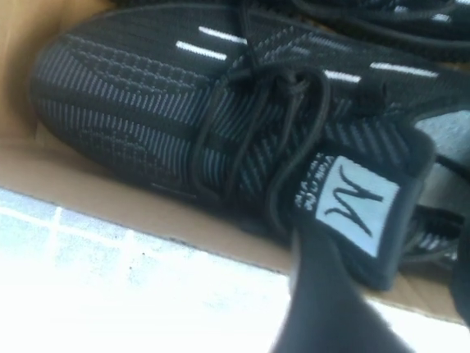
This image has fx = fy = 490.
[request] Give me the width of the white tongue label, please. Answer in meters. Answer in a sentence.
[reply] The physical width of the white tongue label comes out to 0.025m.
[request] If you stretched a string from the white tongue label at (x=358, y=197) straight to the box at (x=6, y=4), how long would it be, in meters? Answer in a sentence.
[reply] From the white tongue label at (x=358, y=197) to the box at (x=6, y=4) it is 0.191m.
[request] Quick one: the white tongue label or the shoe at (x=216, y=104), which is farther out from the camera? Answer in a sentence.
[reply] In terms of distance to the camera, between the shoe at (x=216, y=104) and the white tongue label the larger belongs to the shoe.
